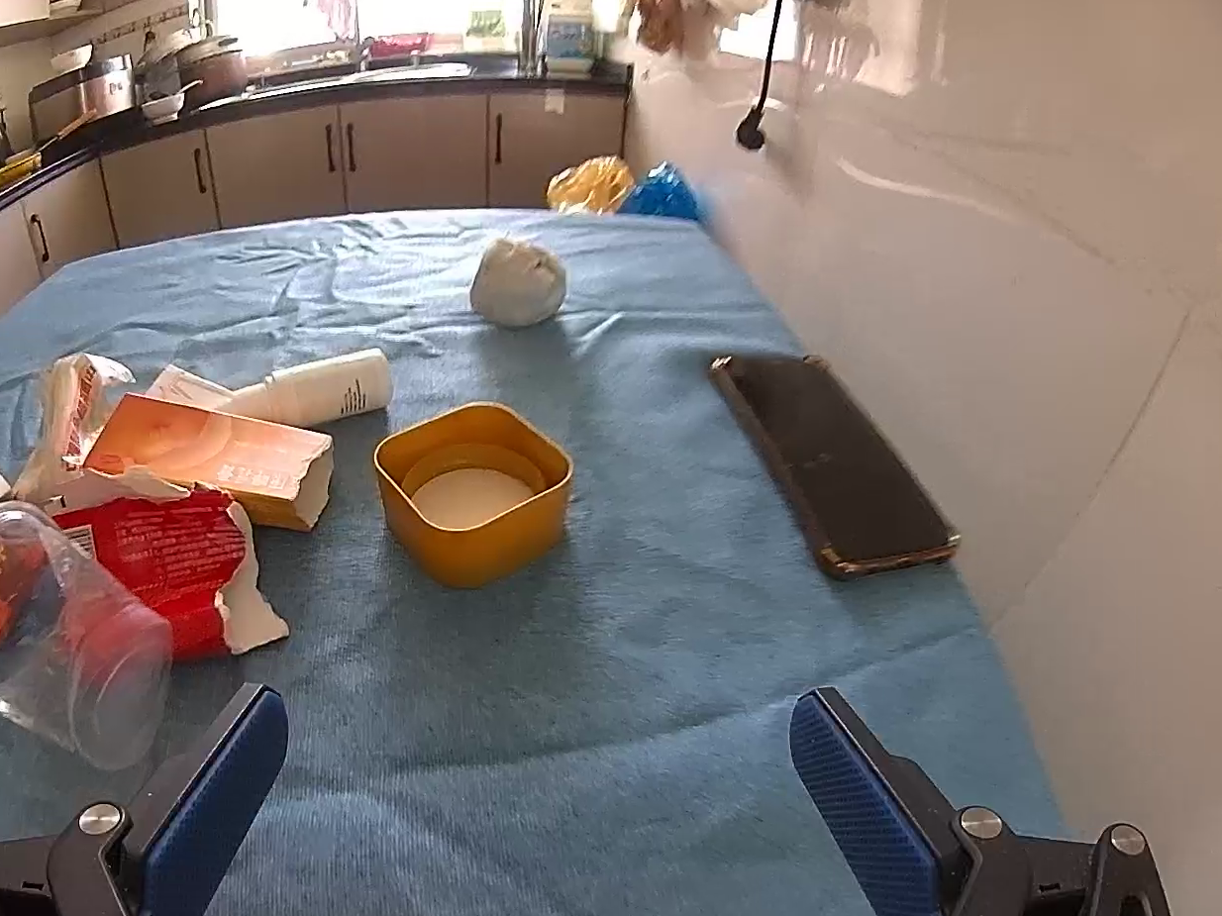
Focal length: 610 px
Would a camera move just long enough to touch the white wad be too short to touch the torn red wrapper? Return JSON.
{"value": "no"}

Counting pixel columns from the left edge, does the dark phone come before the middle column? Return JSON.
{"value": "no"}

Which direction, right or left, is a sideways-moving arm going if it passes over the dark phone before the torn red wrapper? Return JSON.
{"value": "left"}

Would the white wad need a longer hook than the torn red wrapper to pull it in to the camera? Return JSON.
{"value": "yes"}

If the white wad should be pushed away from the white bottle @ <331, 390>, do the fingers go on its left or right side in the camera image? Return JSON.
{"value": "left"}

Pulling a string tight with the white bottle @ <331, 390> as the anchor and the white wad as the far end, which way does it stretch in the image, left or right? Return JSON.
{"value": "right"}

